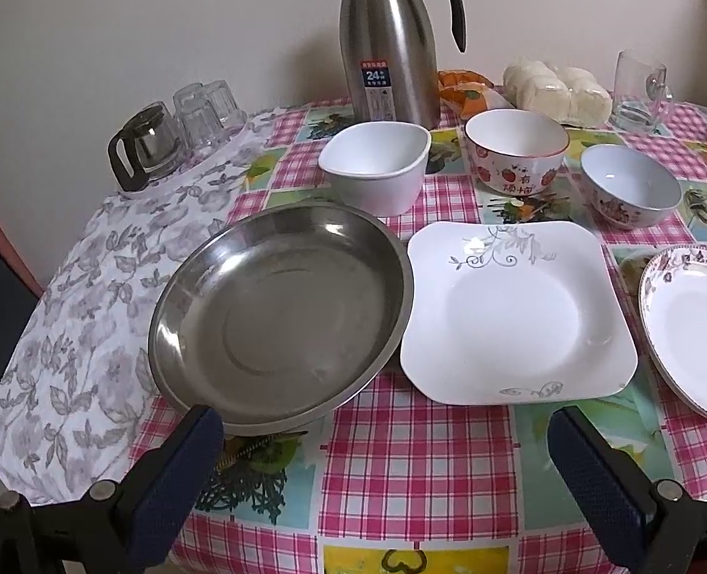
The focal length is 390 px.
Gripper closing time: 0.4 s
1. Give me the depth of the white square plate at (514, 310). Measure in cm.
I'd say 28.4 cm.
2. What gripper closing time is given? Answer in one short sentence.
The gripper closing time is 0.4 s.
3. Which is closer to the camera if you compare the strawberry bowl at (517, 160) and pixel (489, 62)?
The strawberry bowl at (517, 160) sits closer.
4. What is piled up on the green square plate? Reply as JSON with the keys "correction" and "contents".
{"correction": "the square plate is white, not green", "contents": "nothing, it is empty"}
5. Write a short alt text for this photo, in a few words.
Dishes and a jug on a patterned tablecloth
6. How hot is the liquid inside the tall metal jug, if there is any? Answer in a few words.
Can't tell from the photo
7. How far is the steel thermos jug at (392, 39) away from the steel round plate at (279, 316) (cm)?
My estimate is 36.1 cm.
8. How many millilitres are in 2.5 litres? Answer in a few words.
2500 millilitres
